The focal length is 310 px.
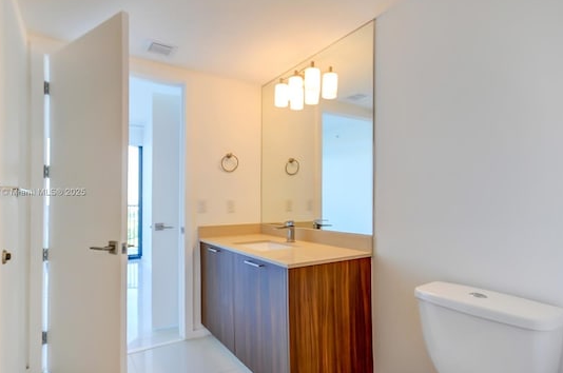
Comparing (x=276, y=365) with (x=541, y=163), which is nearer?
(x=541, y=163)

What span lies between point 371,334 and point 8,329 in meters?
1.82

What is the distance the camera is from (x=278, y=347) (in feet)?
5.33

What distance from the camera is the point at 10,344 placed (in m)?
1.39

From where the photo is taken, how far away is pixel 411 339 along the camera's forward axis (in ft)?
5.26

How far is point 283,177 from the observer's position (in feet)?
9.02

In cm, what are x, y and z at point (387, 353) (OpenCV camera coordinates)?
(61, 96, 174)

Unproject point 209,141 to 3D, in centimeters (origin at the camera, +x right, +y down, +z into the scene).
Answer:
(-63, -39, 270)

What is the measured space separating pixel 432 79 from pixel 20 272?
2486 millimetres

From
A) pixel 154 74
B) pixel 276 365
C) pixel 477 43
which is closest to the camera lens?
pixel 477 43

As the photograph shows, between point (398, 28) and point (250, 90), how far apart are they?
1.54 m

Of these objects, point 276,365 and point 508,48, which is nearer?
point 508,48

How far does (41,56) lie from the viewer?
208 cm

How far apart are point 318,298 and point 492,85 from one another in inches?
51.4

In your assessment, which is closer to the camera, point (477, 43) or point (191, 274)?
point (477, 43)

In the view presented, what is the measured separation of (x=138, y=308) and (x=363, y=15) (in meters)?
3.50

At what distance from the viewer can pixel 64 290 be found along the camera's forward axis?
6.12 feet

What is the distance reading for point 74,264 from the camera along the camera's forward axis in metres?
1.80

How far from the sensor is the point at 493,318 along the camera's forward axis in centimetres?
107

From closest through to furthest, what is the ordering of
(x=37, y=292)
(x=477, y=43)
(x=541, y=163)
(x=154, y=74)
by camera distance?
(x=541, y=163), (x=477, y=43), (x=37, y=292), (x=154, y=74)

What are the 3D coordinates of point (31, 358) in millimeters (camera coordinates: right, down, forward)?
(-1610, 1111, 1997)

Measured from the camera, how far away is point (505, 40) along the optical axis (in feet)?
4.24

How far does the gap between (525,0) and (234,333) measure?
2.34 meters
